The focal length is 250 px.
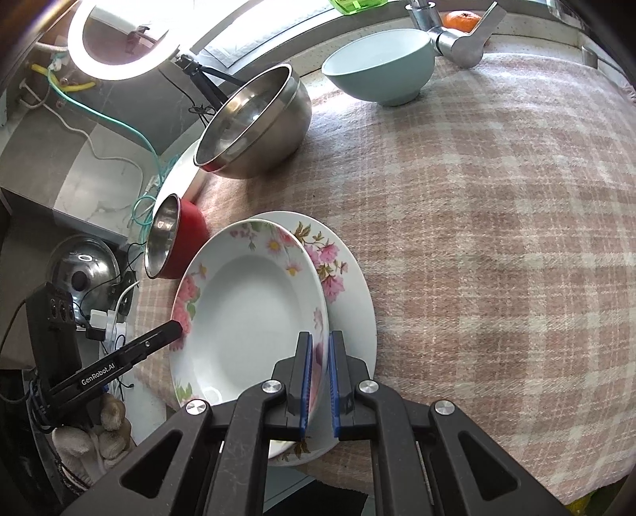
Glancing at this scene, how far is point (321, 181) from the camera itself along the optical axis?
0.21m

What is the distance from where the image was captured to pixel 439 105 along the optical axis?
16.4 cm

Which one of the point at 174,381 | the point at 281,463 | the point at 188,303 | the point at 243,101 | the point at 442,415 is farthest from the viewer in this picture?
the point at 243,101

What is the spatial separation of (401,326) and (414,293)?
0.02 metres

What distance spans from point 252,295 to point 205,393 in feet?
0.33

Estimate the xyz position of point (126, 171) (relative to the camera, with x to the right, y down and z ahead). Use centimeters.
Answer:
(-58.7, -31.9, 52.5)

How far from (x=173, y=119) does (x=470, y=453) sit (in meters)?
0.77

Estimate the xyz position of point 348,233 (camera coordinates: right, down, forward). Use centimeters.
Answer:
(2.2, -3.2, 18.4)

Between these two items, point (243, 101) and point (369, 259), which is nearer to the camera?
point (369, 259)

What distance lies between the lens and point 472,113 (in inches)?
5.72

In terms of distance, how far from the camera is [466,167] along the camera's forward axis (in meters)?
0.14

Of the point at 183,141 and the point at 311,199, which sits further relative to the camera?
the point at 183,141

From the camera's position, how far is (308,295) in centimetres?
15.4

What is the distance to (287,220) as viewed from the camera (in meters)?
0.18

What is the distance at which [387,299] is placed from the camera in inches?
6.16

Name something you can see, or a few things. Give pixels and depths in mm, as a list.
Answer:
- wider floral flat plate (350, 286): 144 mm
- counter (497, 238): 125 mm

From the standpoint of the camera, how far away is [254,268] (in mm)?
193

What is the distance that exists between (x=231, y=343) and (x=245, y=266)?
0.07 m
